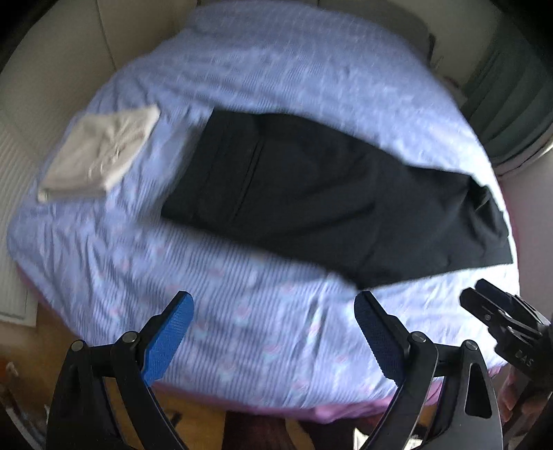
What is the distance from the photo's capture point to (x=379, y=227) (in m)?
0.313

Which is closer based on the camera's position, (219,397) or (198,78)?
(219,397)

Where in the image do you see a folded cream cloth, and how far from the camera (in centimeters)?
(101, 155), 28.2 centimeters

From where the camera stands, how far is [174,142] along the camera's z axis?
0.360 metres

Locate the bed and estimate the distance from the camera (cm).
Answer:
(242,332), 26.6 cm

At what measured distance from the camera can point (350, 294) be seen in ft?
0.944

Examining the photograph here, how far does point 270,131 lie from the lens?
0.355 m

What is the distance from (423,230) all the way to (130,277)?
51.3 centimetres

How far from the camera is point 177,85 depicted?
432 mm

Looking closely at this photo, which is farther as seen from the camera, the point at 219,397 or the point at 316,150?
the point at 316,150

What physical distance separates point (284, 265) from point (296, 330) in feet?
0.304

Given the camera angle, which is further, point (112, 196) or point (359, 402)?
point (112, 196)

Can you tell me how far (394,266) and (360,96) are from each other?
0.460 metres

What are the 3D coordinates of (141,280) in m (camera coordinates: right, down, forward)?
(-0.203, 0.070, 0.278)

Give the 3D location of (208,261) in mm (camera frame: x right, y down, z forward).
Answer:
(-94, 37, 296)

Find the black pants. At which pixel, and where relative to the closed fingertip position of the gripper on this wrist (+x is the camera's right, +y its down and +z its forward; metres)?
(328, 201), offset (0.085, -0.086, 0.185)

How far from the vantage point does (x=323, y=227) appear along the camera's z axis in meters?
0.297

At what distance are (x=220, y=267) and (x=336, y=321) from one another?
0.182m

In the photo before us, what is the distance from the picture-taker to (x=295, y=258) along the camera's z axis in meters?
0.276

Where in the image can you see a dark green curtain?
[508, 110]

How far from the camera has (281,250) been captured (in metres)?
0.279
